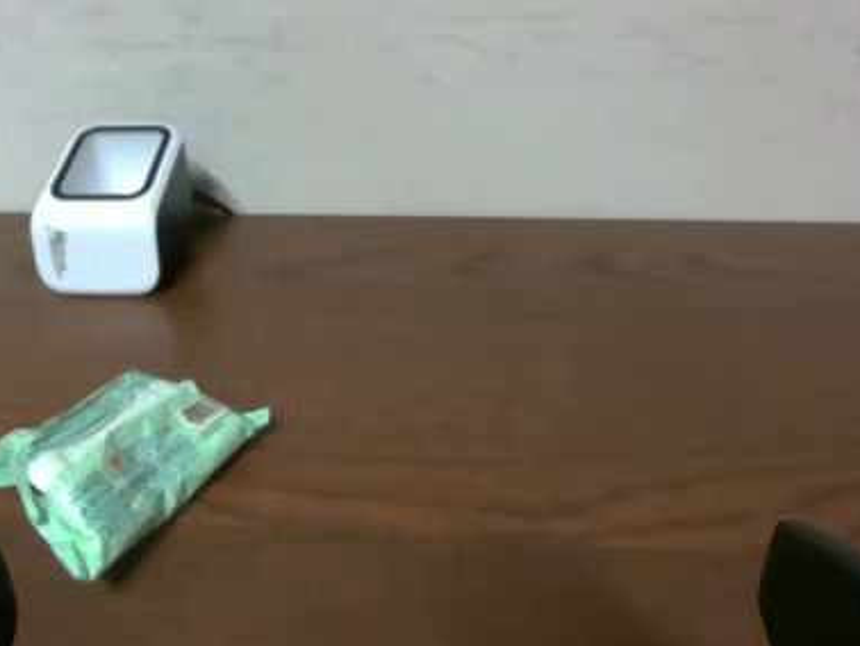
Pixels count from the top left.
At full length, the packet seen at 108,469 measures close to 9.8 cm.
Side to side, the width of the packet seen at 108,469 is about 6.4 cm.
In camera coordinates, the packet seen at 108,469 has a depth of 30.5 cm.
